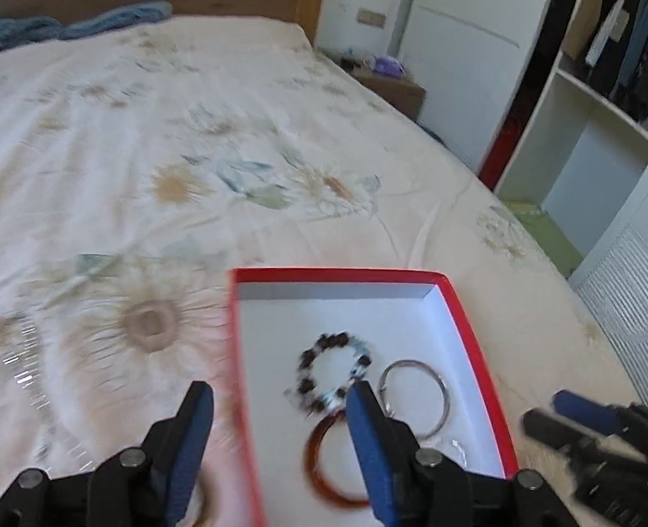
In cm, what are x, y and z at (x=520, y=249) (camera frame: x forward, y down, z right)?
(45.9, -2.5, 28.4)

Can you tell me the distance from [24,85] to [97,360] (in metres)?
0.873

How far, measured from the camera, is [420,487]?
6.6 cm

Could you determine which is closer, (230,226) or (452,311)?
(452,311)

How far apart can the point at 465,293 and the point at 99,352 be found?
356 millimetres

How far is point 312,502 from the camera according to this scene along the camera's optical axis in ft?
0.652

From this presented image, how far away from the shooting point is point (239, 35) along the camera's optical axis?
1006mm

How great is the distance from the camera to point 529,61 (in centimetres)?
105.4

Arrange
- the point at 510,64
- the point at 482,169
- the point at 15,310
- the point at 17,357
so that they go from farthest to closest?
the point at 482,169 → the point at 510,64 → the point at 15,310 → the point at 17,357

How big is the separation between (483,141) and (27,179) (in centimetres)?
153.8

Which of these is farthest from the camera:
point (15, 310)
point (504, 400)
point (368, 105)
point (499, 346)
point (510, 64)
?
point (510, 64)

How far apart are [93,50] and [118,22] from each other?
19.3 cm

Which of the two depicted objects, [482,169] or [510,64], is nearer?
[510,64]

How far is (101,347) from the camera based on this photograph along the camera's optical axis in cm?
23.1

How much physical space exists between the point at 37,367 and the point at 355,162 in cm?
49.1

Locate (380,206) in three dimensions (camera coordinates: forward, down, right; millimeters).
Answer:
(454, -73, 74)

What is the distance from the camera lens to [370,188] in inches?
19.17

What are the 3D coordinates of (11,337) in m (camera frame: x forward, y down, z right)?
(0.211, 0.057, -0.264)

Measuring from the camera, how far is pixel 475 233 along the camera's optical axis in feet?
1.502

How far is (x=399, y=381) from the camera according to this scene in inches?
11.22

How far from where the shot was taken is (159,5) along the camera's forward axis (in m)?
0.936

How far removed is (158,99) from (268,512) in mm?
686

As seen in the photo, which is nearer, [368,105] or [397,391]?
[397,391]
